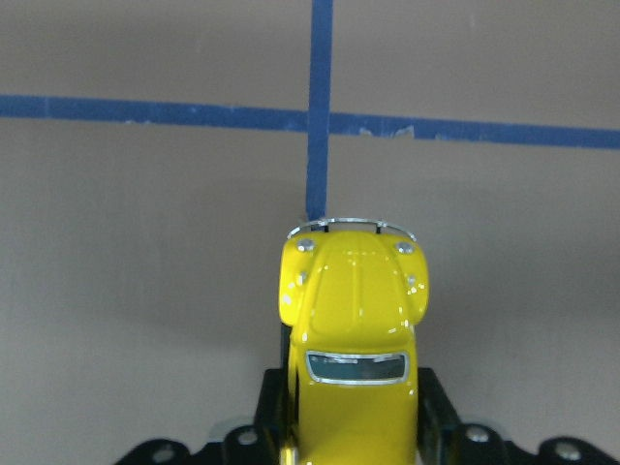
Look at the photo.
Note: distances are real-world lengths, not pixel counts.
Between point (401,23) and point (40,432), the distance is 26 cm.
Measured from the camera, point (441,36) is 22 cm away.
The distance from the camera to point (401,23) is 22 cm.
As the crow flies, point (78,387) to point (441,36) is 24 cm.
The camera is separated from point (78,387) by 21 cm.
The z-distance from the camera to point (176,43) is 21 cm.
The estimated depth of point (76,277) from the camera is 21 cm.
